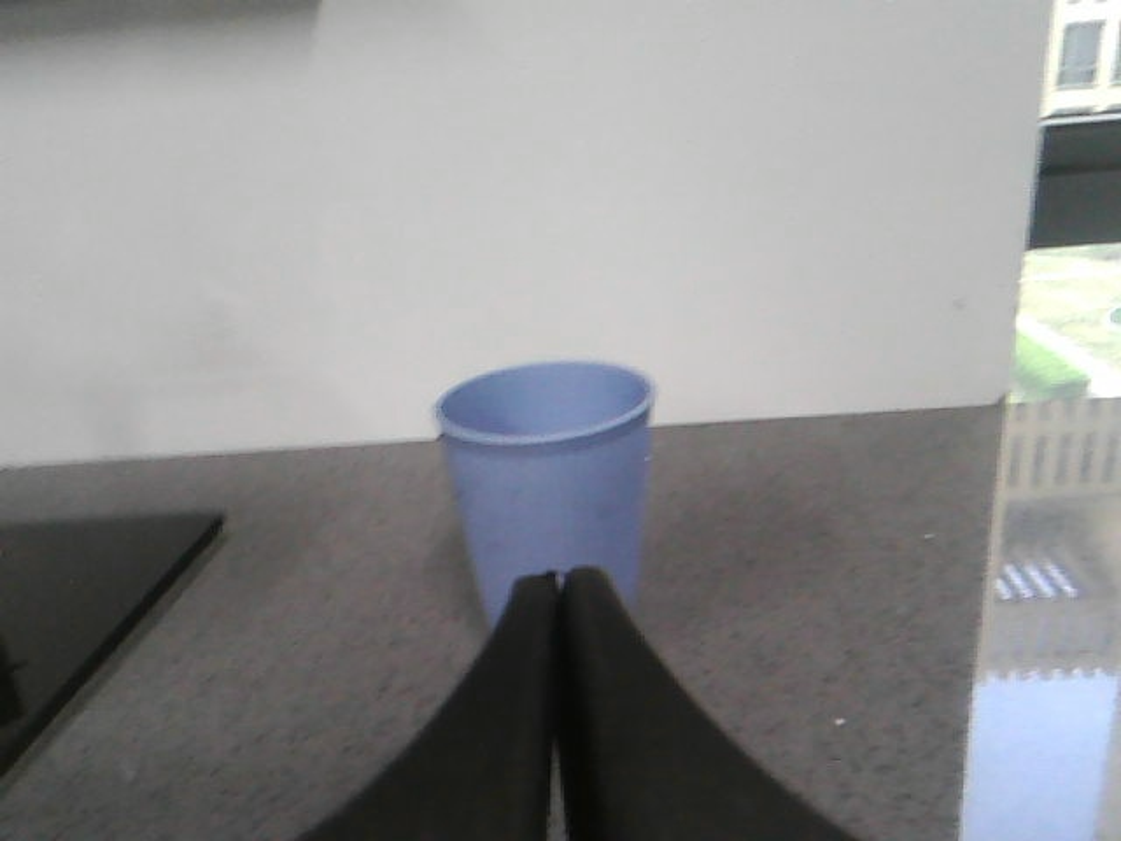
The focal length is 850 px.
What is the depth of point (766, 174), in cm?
49.9
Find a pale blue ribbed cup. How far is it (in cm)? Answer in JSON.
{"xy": [547, 442], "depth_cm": 27.9}
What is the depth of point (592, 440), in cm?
28.4
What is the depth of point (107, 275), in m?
0.546
